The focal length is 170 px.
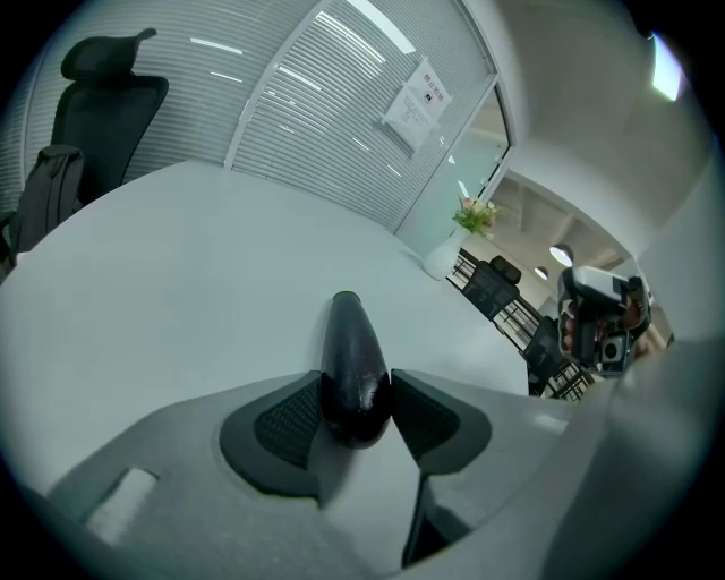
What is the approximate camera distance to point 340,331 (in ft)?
0.38

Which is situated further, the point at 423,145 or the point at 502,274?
the point at 502,274

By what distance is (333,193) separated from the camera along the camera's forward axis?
816 millimetres

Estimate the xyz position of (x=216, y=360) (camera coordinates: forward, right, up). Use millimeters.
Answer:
(95, -103, -51)

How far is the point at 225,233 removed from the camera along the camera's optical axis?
0.21 metres

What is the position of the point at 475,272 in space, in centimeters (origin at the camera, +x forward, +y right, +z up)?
(154.0, 114.2, 16.6)

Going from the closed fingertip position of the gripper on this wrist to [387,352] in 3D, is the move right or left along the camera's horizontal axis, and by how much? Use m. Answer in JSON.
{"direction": "right", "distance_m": 0.022}

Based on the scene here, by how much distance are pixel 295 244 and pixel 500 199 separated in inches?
227.97

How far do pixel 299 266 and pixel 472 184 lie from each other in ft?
6.41

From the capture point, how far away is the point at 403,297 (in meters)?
0.34

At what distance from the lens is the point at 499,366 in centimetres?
31.4

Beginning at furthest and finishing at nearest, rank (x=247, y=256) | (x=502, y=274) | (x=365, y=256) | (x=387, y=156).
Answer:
(x=502, y=274) → (x=387, y=156) → (x=365, y=256) → (x=247, y=256)

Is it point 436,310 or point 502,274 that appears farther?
point 502,274

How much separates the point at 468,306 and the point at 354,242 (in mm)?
468

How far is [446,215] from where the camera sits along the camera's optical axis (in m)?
1.45

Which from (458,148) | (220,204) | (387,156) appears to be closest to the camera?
(220,204)

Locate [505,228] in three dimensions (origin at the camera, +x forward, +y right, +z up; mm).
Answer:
(4199, 4433, 1873)

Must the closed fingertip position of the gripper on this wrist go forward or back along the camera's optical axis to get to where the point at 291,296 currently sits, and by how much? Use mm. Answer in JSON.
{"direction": "forward", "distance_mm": 78}

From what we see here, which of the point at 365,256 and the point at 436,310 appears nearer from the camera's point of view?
the point at 436,310

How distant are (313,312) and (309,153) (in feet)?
2.60

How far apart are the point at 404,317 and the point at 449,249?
0.41 meters

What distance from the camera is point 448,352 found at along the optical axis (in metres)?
0.26

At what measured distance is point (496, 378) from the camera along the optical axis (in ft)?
0.87

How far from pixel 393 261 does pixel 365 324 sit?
0.41 metres

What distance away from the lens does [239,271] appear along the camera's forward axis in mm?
172

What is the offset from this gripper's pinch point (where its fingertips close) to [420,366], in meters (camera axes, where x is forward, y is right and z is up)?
(0.089, 0.066, -0.045)

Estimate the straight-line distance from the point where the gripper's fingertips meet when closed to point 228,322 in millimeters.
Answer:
124
